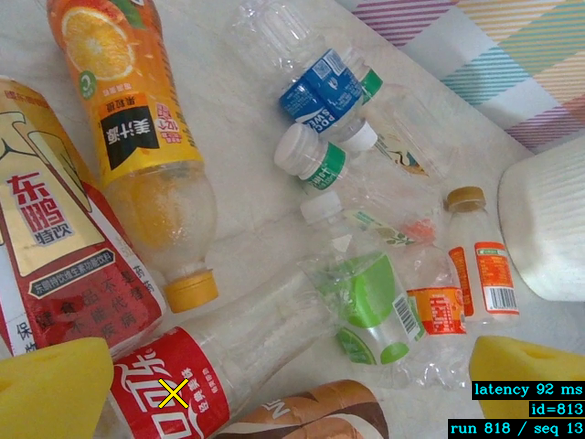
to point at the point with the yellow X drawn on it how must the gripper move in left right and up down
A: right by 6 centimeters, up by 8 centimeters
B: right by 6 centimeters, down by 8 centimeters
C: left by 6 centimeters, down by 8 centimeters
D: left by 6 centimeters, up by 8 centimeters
C
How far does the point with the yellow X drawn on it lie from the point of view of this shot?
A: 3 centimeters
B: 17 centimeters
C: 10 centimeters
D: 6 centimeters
B
